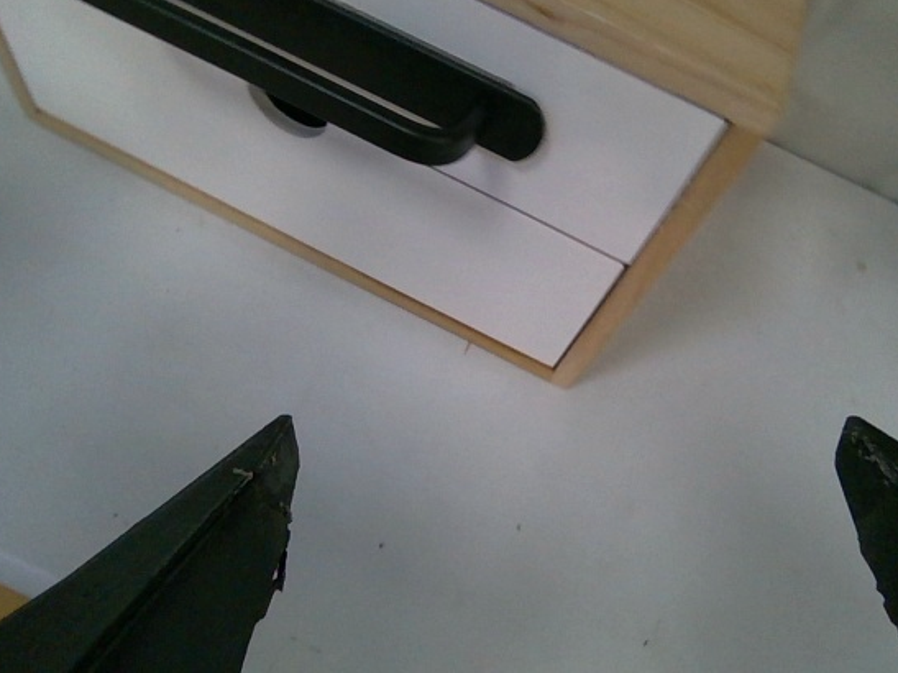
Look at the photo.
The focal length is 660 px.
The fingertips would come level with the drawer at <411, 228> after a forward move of 20.6 centimetres.
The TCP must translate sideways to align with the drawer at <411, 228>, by 5.1 centimetres to the left.
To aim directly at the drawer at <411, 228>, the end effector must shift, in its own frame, down.
